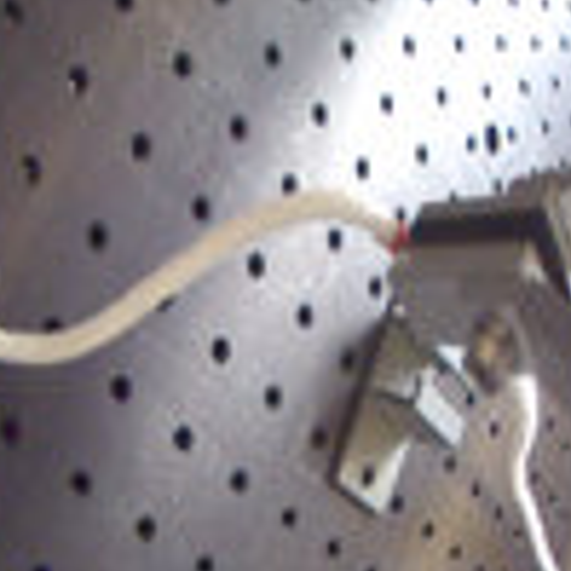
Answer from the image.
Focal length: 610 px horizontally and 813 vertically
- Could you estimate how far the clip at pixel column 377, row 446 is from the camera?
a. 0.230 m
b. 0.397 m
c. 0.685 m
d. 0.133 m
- a
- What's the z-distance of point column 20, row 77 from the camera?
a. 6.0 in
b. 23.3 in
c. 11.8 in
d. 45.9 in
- a
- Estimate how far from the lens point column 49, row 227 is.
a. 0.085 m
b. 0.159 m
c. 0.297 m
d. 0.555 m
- b
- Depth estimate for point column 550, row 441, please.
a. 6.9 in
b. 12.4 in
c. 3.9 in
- b
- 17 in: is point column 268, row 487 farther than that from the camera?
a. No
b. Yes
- a
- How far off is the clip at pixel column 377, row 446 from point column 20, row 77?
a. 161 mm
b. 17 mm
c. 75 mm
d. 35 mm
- a
